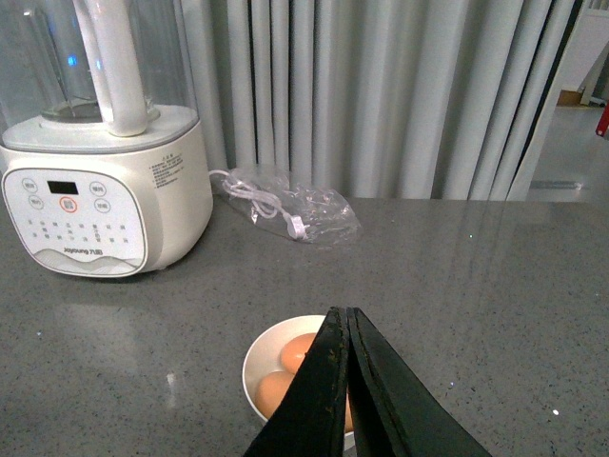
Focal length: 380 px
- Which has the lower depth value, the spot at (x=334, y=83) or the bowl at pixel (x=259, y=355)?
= bowl at pixel (x=259, y=355)
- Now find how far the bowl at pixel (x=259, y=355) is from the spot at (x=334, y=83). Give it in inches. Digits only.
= 17.6
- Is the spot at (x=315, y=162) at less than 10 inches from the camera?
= Nope.
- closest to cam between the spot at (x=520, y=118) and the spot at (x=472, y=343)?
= spot at (x=472, y=343)
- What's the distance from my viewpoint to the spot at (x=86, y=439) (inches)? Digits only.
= 11.7
